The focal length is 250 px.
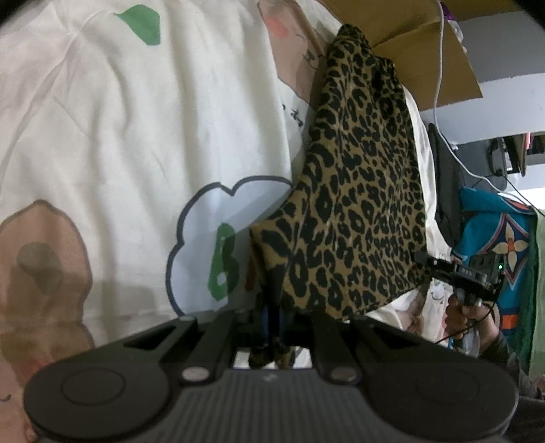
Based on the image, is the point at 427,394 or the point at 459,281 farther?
the point at 459,281

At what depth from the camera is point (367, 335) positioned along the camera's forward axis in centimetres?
7.9

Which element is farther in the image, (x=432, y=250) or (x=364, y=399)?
(x=432, y=250)

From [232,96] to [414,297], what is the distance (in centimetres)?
38.6

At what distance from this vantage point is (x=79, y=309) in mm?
91

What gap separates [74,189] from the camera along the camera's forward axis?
92 mm

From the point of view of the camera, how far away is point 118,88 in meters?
0.103

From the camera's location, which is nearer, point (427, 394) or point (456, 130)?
point (427, 394)

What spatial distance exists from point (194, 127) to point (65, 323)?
124mm

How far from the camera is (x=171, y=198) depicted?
0.124 meters

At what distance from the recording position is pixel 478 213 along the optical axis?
0.515 meters

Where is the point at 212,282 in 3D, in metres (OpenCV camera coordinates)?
(-0.032, 0.024, 0.136)

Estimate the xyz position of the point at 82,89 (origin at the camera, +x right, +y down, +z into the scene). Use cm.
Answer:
(-10.2, -8.1, 9.1)

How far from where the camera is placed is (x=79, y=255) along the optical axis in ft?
0.304

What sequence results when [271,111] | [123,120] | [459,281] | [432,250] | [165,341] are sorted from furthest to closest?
[432,250], [459,281], [271,111], [123,120], [165,341]

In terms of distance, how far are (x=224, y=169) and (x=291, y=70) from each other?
0.131m

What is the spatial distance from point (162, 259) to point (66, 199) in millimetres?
59

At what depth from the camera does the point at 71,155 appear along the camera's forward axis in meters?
0.091

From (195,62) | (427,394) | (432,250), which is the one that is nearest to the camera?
(427,394)

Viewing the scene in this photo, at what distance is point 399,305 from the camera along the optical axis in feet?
1.066

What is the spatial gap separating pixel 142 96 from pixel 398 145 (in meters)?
0.344

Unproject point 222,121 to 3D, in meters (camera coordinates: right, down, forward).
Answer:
(-0.030, -0.072, 0.143)

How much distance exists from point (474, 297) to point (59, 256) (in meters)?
0.554
